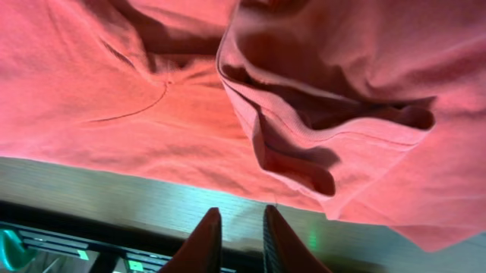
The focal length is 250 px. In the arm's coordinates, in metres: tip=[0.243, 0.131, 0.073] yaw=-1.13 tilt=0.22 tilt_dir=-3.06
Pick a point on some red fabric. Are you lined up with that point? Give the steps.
Red fabric: at (350, 76)
Spot straight below the gripper: (248, 142)
Offset right in the image ~ 0.047 m
Offset up in the image ~ 0.039 m
Image right, in the arm's axes = (cos(yaw), sin(yaw)) = (cos(-1.13), sin(-1.13)) = (0.427, -0.904)
Image up, in the arm's axes = (-sin(yaw), cos(yaw)) = (0.904, 0.427)
Move = offset right * image right + offset up * image up = 0.047 * (0.427, -0.904) + 0.039 * (0.904, 0.427) = (0.055, -0.026) m
Goal = tip + move = (0.243, 0.131) + (0.055, -0.026) = (0.298, 0.105) m
Length of the move = sqrt(0.055**2 + (-0.026)**2) = 0.061 m
Lined up (within 0.02 m)? 0.061 >= 0.02, so no
